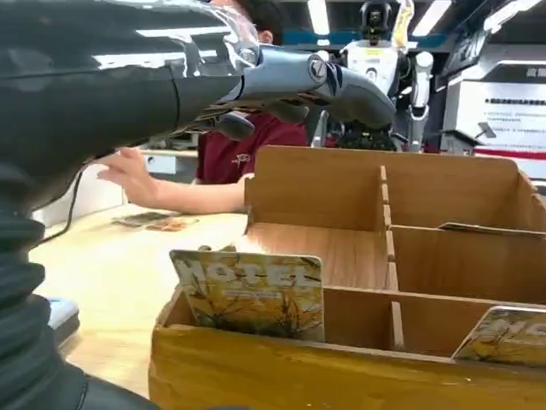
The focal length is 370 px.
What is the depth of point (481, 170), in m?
0.249
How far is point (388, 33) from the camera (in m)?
1.901
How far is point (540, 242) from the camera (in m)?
0.184
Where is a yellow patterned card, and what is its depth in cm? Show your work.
Position in the image: (254, 292)
Edges: (185, 291), (322, 299)
Apparent size = √((322 - 185)² + (299 - 291)²) = 137 px
Actual size ≈ 5.2 cm
Depth = focal length · actual size / apparent size = 370 · 5.2 / 137 = 14.0 cm
